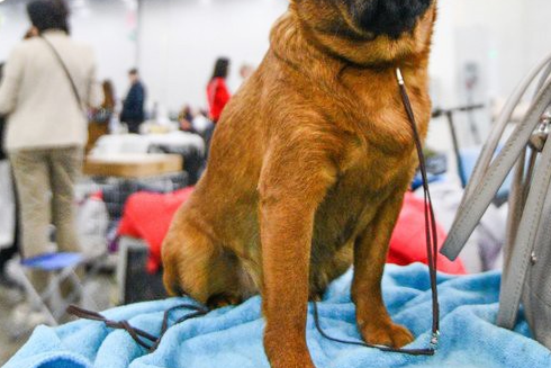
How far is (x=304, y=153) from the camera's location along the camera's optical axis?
36.0 inches

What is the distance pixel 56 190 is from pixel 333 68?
9.84ft

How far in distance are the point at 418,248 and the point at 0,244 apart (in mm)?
3032

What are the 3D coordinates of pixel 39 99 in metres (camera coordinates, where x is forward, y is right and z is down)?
(3.44, -1.30, -0.48)

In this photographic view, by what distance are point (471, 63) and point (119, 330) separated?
12.7 feet

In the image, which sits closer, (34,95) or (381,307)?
(381,307)

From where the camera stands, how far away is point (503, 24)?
977 centimetres

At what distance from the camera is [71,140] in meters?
3.51

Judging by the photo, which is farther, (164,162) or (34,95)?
(164,162)

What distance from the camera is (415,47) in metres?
0.98

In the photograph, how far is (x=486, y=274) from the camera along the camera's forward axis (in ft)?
4.21

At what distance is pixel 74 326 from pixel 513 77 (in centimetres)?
1008

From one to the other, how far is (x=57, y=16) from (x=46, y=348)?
310 centimetres

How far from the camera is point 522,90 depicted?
105 cm

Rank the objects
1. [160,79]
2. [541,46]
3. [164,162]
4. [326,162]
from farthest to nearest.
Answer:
[160,79]
[541,46]
[164,162]
[326,162]

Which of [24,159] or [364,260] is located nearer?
[364,260]

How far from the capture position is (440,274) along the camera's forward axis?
4.92 ft

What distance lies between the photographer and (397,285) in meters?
1.38

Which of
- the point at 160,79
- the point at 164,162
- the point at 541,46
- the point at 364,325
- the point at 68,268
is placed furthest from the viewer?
the point at 160,79

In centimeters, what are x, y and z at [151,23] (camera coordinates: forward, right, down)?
(1451, -298, -398)

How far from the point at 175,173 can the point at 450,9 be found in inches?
90.7

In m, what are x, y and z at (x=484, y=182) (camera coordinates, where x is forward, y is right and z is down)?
(0.96, 0.36, 0.00)

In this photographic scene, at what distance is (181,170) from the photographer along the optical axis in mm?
4492
